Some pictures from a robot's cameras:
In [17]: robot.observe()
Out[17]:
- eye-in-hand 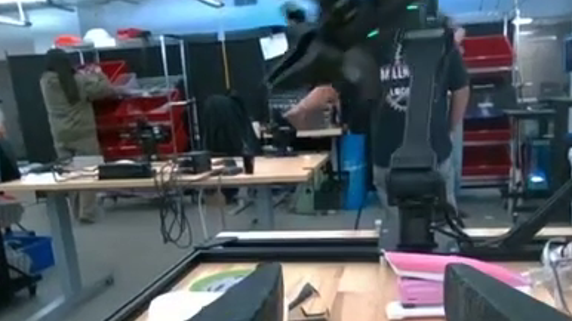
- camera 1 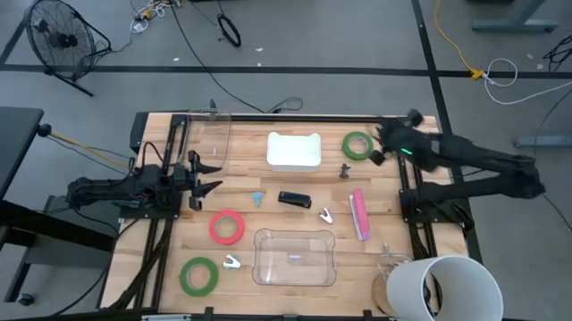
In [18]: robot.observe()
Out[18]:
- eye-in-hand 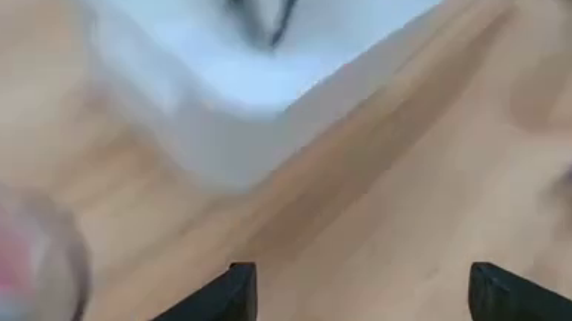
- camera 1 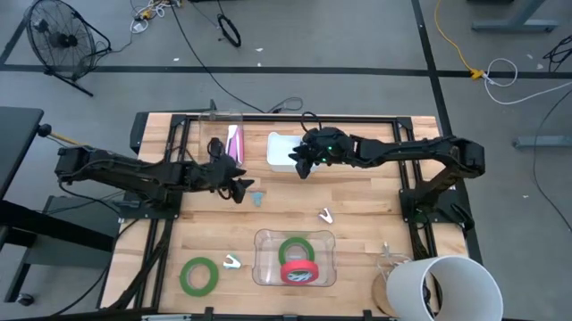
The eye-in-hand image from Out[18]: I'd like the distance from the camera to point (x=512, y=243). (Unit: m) Around 0.30 m.
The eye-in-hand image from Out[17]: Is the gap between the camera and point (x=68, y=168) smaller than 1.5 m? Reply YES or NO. NO.
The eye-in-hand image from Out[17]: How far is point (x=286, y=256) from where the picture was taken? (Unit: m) 0.80 m or so.
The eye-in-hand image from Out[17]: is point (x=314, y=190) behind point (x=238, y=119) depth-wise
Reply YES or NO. NO.
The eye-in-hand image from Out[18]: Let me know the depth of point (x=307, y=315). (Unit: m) Depth: 0.24 m.
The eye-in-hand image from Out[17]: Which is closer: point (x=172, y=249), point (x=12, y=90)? The nearer one is point (x=172, y=249).
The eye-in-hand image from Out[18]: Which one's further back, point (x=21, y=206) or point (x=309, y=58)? Point (x=309, y=58) is farther.
